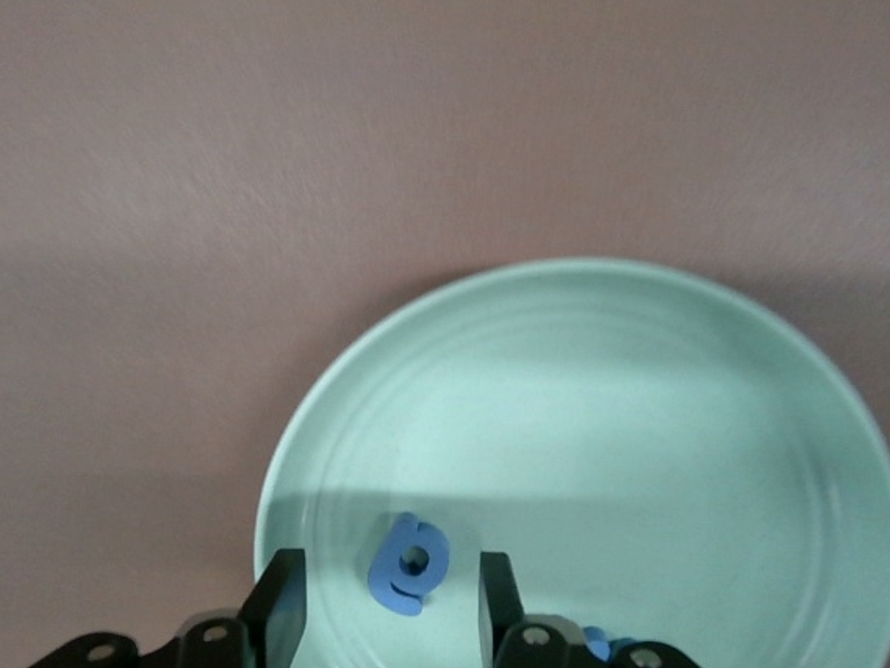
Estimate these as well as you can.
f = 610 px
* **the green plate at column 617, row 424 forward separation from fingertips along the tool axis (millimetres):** 42
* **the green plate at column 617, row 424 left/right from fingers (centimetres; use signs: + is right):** 7
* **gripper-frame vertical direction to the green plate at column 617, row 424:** up
